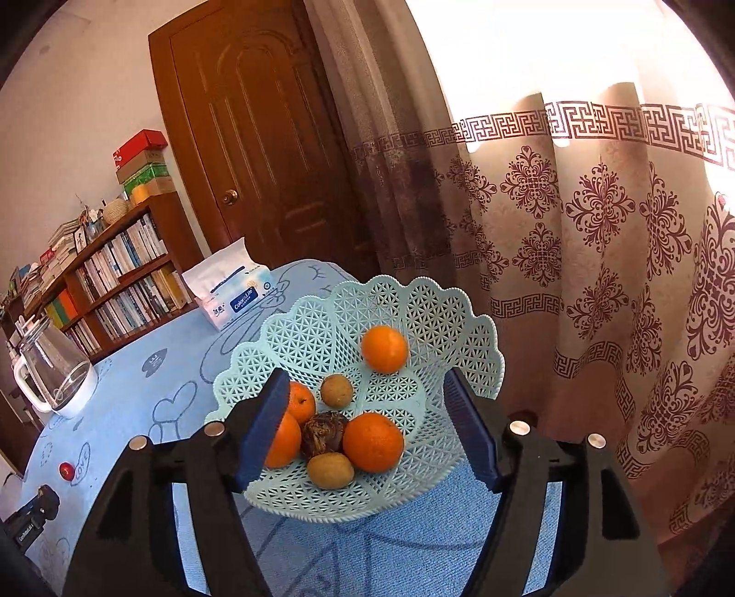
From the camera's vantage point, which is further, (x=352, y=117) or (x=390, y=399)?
(x=352, y=117)

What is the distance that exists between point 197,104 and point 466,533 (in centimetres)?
157.0

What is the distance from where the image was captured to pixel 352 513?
0.11m

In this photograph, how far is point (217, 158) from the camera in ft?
3.48

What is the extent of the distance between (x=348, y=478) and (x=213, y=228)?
1.36 m

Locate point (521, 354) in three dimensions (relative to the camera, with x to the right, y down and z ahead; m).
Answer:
(0.411, 0.139, 0.651)

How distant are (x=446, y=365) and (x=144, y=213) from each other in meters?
1.34

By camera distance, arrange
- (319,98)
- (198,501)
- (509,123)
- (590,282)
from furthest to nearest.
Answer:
(319,98) → (509,123) → (590,282) → (198,501)

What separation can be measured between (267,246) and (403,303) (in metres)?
1.17

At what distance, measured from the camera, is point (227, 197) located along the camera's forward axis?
1.15m

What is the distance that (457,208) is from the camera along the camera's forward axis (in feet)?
2.63

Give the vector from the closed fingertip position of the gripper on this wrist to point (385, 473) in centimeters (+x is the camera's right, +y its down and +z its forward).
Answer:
(1.2, 7.4, 2.7)

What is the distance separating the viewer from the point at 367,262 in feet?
4.53

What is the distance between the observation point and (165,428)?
241mm

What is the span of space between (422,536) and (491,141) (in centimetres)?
57.5

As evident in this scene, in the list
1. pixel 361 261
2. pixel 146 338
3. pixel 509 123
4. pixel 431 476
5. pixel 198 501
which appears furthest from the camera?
pixel 361 261

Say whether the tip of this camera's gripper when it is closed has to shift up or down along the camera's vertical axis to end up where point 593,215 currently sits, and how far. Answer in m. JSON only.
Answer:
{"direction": "up", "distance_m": 0.150}

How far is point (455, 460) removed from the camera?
4.40 inches

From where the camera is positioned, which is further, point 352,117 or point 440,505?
point 352,117

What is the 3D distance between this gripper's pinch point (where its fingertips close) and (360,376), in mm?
119

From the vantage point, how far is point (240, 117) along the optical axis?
1.00 meters

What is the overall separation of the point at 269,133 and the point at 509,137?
41.33 inches

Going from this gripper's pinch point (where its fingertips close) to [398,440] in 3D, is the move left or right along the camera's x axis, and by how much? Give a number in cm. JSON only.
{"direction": "right", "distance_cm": 2.0}

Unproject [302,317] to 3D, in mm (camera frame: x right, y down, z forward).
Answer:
(-62, 16, 277)

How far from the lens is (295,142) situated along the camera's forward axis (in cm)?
110.1

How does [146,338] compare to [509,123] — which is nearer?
[509,123]

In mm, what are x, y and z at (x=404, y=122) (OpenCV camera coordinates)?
(118, -536, 722)
